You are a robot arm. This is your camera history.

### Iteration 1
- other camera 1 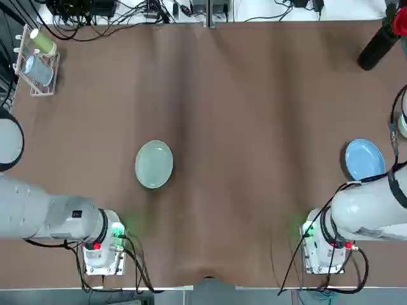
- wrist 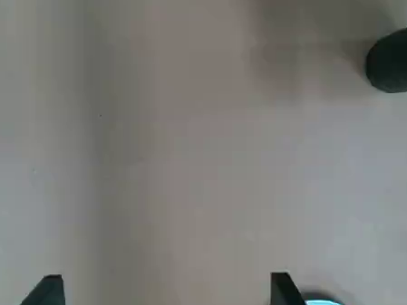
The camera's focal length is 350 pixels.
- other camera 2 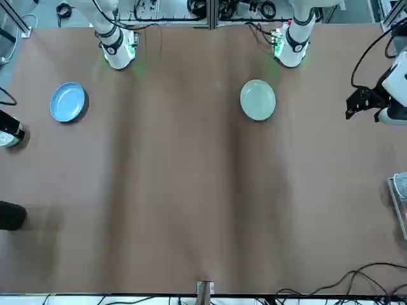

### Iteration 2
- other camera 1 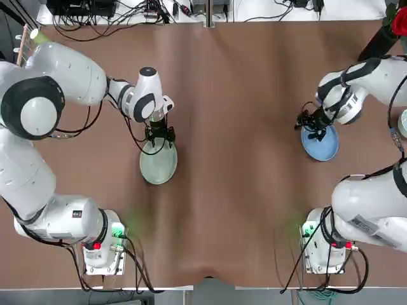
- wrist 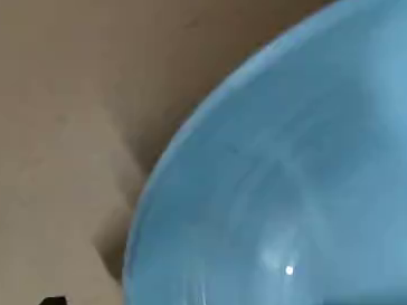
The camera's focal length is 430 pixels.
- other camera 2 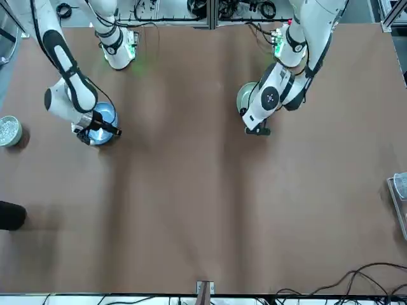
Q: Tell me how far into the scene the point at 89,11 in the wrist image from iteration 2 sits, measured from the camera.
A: 4.5 inches
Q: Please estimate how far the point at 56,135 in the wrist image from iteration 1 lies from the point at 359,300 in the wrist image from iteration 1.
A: 24.5 inches
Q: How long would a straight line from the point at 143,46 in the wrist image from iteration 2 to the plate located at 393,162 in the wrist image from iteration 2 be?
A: 2.8 inches
